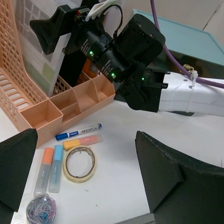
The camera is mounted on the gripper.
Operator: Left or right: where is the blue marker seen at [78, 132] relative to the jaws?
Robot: Left.
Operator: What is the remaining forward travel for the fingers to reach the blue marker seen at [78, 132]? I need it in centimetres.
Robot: 20.9 centimetres.
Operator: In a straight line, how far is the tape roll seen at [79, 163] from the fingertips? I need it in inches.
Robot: 13.6 inches.
